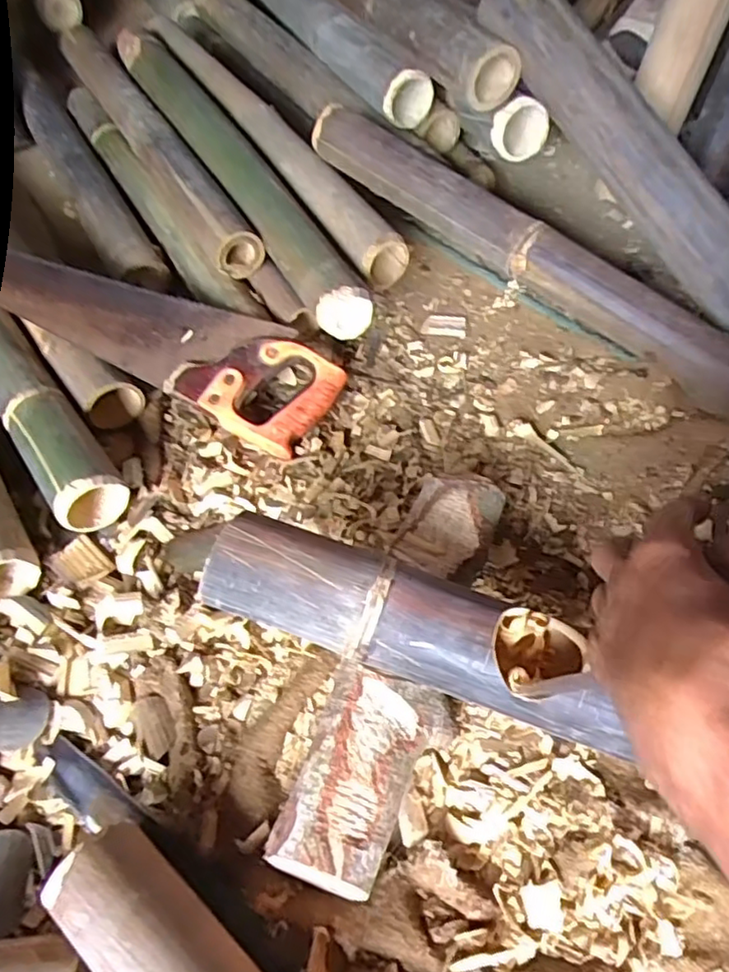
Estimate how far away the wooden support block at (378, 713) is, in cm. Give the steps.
Edges: (480, 480), (315, 887)
Real size: about 34.0 cm
Size in the image = sqrt((480 - 315)^2 + (887 - 480)^2) = 439 px
Focal length: about 640 px
Distance = focal length * real size / size in the image = 640 * 34.0 / 439 = 49.6 cm
